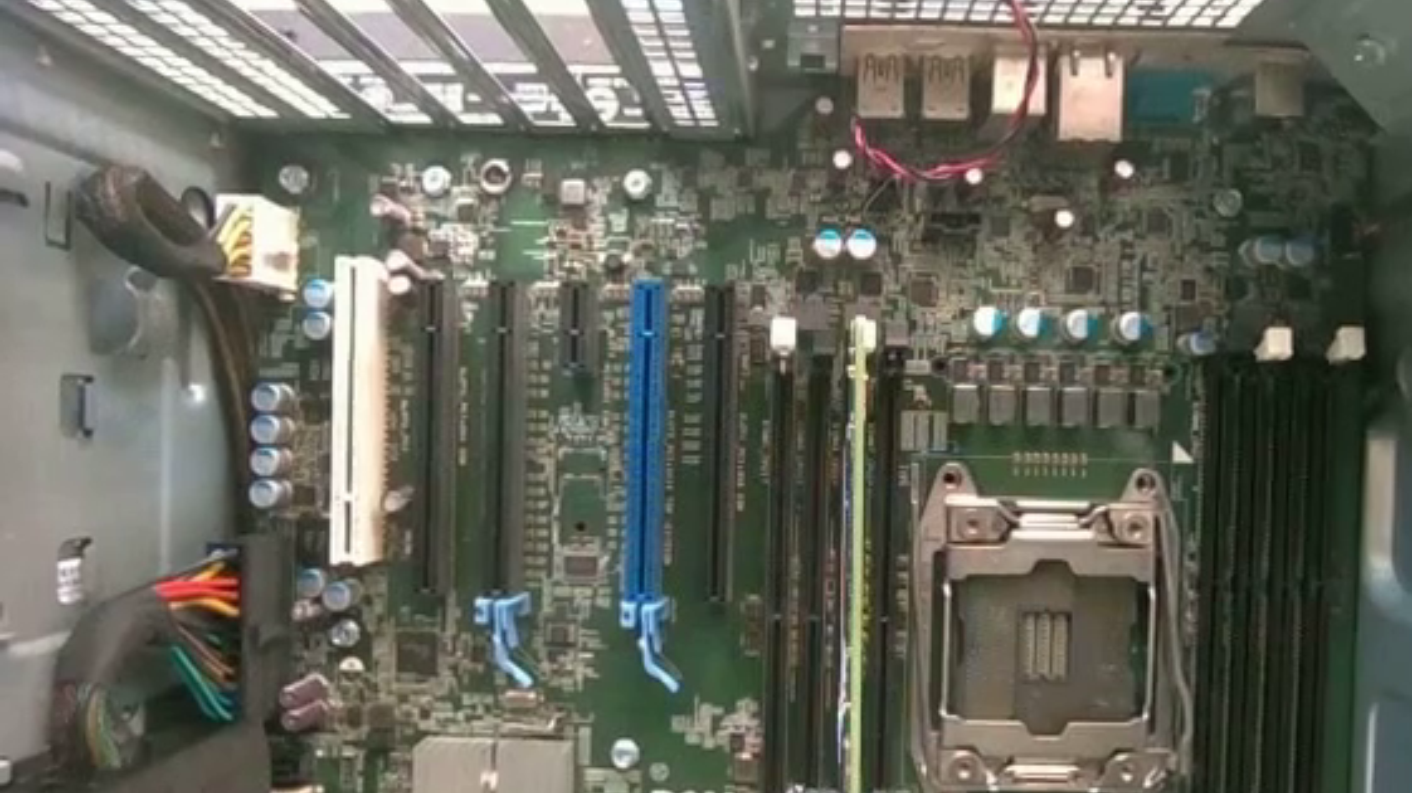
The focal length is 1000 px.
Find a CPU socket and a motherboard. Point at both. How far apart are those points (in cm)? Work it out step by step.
CPU socket: at (1038, 673), depth ≈ 28.5 cm
Motherboard: at (796, 472), depth ≈ 28.5 cm
Difference across the image ≈ 9.1 cm
Depth difference = 28.5 - 28.5 = 0.0 cm
Distance = sqrt(difference across the image^2 + depth difference^2) = sqrt(9.1^2 + 0.0^2) = 9.1 cm
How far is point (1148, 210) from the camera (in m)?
0.285
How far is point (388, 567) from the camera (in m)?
0.288
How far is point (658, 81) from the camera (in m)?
0.240
